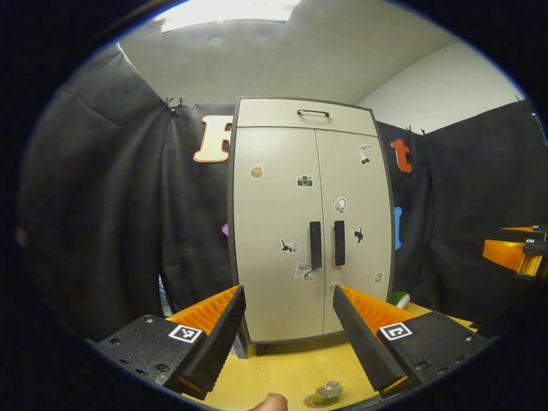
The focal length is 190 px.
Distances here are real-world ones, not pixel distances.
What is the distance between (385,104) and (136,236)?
258.8 centimetres

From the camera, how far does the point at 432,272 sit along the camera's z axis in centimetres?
78.3

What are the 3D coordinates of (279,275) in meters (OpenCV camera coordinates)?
(0.012, 0.204, 0.439)

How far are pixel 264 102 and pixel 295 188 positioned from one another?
35.1cm

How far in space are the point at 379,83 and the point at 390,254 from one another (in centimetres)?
240.9

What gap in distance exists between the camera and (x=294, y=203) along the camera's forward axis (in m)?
0.465

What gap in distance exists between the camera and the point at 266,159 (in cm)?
47.7

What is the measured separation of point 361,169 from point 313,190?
17.3 cm

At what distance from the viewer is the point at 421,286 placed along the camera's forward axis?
2.713 ft

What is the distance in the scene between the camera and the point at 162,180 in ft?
2.395

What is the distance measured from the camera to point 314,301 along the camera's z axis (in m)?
0.435

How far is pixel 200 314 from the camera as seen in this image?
0.092 meters

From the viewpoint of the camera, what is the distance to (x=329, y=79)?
166.8cm

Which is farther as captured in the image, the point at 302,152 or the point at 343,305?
the point at 302,152

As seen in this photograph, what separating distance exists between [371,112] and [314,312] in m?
0.792

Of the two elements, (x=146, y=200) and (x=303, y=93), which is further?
(x=303, y=93)

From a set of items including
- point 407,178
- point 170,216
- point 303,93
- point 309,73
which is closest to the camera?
point 170,216

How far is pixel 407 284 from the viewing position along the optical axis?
82.1cm

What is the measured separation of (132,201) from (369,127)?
0.910 metres

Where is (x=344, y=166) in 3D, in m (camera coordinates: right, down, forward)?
(0.201, -0.129, 0.485)

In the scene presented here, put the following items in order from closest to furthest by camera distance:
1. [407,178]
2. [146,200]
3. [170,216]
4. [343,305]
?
[343,305], [146,200], [170,216], [407,178]

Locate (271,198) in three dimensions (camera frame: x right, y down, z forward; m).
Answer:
(-0.007, -0.021, 0.464)
